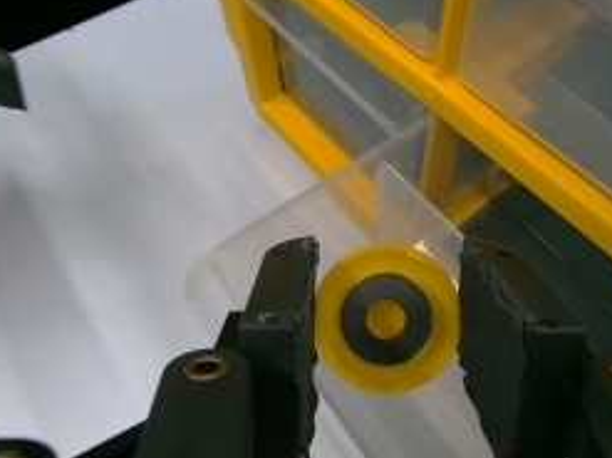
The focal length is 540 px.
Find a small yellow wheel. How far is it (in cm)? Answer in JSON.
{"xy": [387, 295], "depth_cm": 8.9}
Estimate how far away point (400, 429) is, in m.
0.235
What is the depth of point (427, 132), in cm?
19.4
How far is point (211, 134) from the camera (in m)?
0.330
